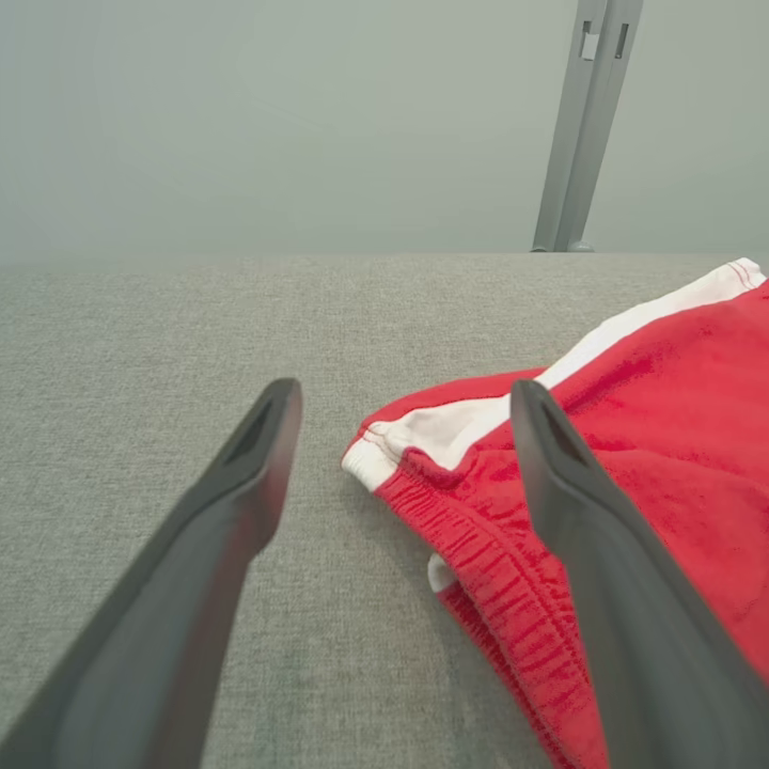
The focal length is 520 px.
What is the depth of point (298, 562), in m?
0.171
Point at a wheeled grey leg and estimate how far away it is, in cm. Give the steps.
Position in the image: (574, 188)
Edges: (557, 119), (610, 129)
Size in the image = √((610 - 557)² + (129 - 119)²) = 54 px
Actual size ≈ 6.4 cm
Distance from the camera = focal length · actual size / size in the image = 520 · 6.4 / 54 = 61.6 cm
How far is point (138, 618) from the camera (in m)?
0.062
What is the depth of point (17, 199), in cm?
56.8
